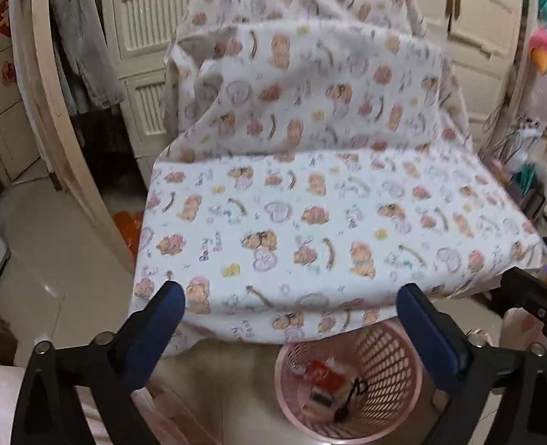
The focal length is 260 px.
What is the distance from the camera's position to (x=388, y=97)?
32.9 cm

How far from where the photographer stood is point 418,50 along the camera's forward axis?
277 millimetres

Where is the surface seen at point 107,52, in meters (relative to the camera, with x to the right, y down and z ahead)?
(-0.393, -0.380, 0.407)

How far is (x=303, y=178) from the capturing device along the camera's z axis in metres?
0.351

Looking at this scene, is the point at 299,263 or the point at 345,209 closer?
the point at 299,263

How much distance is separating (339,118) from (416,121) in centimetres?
14.5

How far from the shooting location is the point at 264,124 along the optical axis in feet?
1.145

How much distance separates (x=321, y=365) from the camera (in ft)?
1.720

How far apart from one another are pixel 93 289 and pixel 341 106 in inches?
34.82

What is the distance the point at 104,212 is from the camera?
0.538 m

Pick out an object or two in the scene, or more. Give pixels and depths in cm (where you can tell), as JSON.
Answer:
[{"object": "red wrapper", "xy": [326, 377], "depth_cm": 51.0}, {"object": "black plastic spoon", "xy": [349, 401], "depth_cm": 46.5}, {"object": "bear-print cloth", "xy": [311, 232], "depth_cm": 28.2}, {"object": "pink mesh waste basket", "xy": [391, 354]}]

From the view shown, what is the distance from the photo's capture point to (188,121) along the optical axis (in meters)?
0.381

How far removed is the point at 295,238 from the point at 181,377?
0.503 meters

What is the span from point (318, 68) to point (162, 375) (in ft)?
2.327

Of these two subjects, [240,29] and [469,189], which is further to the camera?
[469,189]

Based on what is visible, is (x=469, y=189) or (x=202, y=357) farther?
(x=202, y=357)

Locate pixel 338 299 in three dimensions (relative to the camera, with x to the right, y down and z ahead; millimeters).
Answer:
(62, 75, 236)

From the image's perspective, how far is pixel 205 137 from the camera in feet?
1.144
